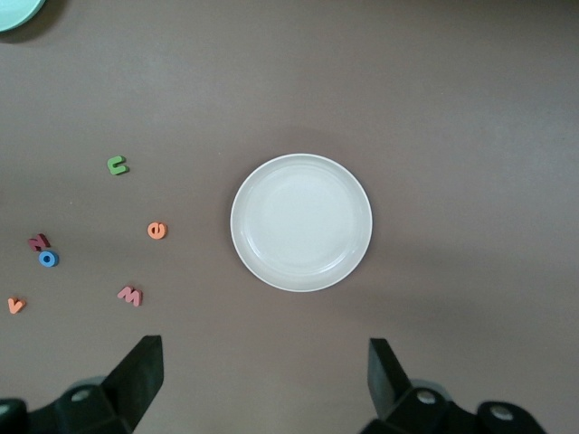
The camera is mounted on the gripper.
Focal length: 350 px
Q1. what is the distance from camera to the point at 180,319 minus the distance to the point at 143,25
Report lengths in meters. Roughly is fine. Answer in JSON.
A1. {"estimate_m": 0.08}

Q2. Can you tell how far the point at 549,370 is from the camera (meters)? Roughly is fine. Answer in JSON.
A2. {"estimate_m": 0.54}

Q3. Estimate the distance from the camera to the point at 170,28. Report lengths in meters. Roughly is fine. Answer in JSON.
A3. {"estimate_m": 0.47}

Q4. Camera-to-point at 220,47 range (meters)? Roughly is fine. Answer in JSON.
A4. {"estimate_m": 0.48}

